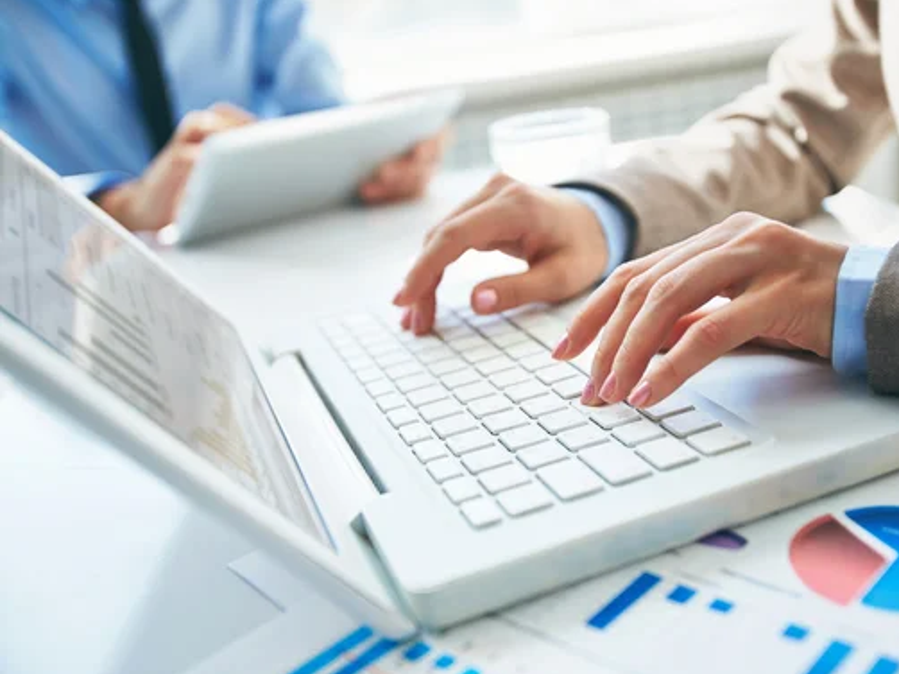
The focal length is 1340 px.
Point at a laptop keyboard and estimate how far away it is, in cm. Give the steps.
Location: (514, 413)
Opposite edges: (325, 334), (744, 445)
Apparent span = √((744 − 325)² + (445 − 334)²) = 433 px
Real span ≈ 16.9 cm
Distance = focal length × real span / apparent span = 1340 × 16.9 / 433 = 52.3 cm
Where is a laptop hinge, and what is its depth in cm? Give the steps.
Location: (330, 474)
Opposite edges: (278, 357), (402, 613)
Apparent span = √((402 − 278)² + (613 − 357)²) = 284 px
Real span ≈ 11.2 cm
Distance = focal length × real span / apparent span = 1340 × 11.2 / 284 = 52.8 cm
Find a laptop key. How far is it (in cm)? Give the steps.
Location: (570, 479)
Opposite edges: (538, 474), (602, 486)
Apparent span = √((602 − 538)² + (486 − 474)²) = 65 px
Real span ≈ 2.3 cm
Distance = focal length × real span / apparent span = 1340 × 2.3 / 65 = 47.4 cm
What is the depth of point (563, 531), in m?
0.445
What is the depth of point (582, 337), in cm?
57.2
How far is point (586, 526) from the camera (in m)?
0.445
